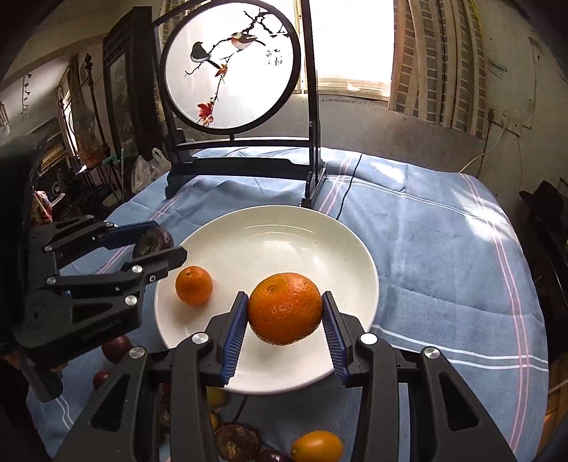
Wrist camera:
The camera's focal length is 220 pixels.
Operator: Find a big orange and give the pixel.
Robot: <286, 308>
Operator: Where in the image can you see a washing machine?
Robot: No washing machine visible
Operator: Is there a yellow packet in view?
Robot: No
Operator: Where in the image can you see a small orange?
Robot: <194, 285>
